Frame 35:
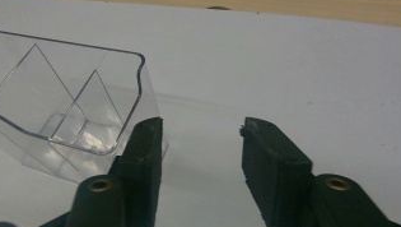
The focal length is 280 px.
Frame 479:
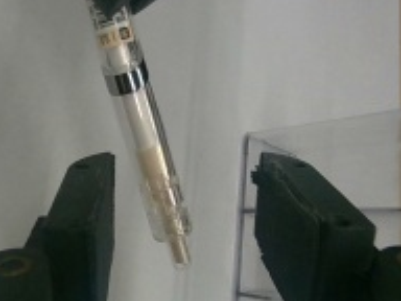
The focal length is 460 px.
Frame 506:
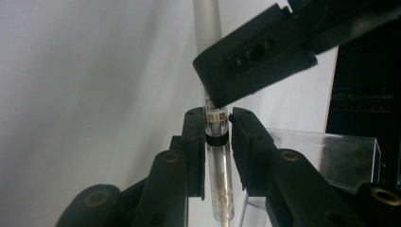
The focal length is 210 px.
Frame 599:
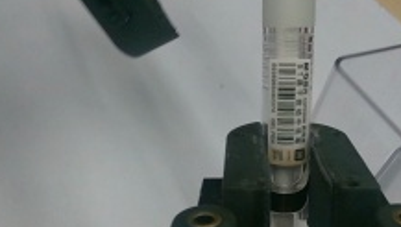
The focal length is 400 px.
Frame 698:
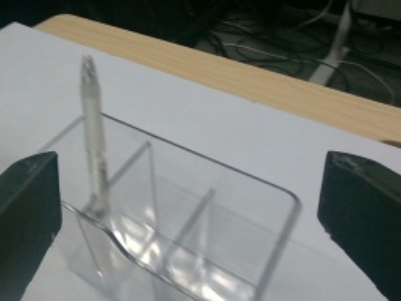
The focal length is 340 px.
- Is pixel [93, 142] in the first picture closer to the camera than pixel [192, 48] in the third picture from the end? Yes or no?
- no
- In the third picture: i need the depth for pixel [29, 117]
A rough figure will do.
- 4in
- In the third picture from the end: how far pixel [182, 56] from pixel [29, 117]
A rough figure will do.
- 4in
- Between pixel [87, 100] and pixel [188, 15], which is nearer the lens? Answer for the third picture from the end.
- pixel [87, 100]
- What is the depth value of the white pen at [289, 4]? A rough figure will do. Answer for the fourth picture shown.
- 3in
